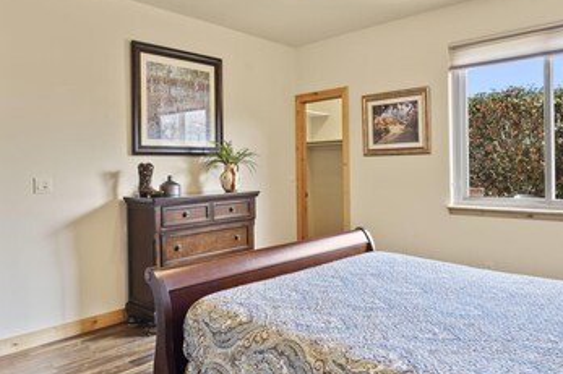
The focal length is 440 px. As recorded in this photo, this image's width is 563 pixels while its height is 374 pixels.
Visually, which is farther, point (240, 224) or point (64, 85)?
point (240, 224)

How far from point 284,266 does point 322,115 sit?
13.3ft

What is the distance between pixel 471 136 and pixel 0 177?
3.76m

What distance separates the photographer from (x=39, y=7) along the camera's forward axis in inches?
125

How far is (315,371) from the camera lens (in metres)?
1.38

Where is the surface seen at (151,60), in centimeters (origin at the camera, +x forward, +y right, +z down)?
(384, -114, -112)

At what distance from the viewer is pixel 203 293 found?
191cm

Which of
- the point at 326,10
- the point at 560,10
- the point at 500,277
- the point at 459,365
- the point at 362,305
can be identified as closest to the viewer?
the point at 459,365

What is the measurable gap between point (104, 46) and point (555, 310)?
11.5 feet

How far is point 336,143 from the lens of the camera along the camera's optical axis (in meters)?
5.74

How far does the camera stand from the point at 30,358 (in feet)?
9.89

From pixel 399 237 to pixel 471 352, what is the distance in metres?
3.05

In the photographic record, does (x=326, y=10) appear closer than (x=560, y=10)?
No

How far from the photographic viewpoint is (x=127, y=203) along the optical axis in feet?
12.1

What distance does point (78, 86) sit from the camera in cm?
342

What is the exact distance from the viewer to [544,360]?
1.29 metres

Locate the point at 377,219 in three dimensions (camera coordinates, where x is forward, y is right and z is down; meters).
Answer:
(4.52, 0.98, 0.32)

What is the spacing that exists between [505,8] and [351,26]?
1455 millimetres

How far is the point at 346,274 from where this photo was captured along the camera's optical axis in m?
2.27

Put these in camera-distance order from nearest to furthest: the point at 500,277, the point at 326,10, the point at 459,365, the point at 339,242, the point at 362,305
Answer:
1. the point at 459,365
2. the point at 362,305
3. the point at 500,277
4. the point at 339,242
5. the point at 326,10

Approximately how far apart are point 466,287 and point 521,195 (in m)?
2.03

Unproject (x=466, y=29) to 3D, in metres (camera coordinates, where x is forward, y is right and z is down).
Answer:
(3.80, 1.62, -1.39)
